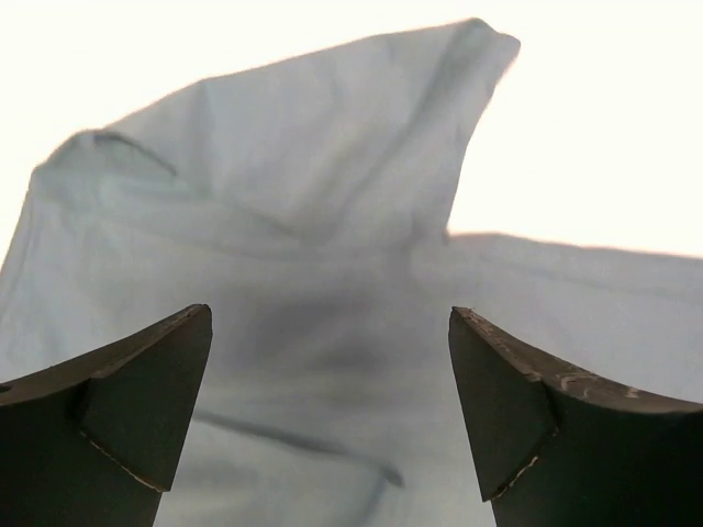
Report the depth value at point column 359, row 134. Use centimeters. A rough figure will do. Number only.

24

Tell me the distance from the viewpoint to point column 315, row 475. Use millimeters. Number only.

268

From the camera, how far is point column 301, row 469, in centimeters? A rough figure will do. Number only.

27

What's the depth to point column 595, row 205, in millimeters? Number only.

249

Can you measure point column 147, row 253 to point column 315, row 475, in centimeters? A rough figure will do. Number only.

17

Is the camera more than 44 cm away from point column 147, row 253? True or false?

false

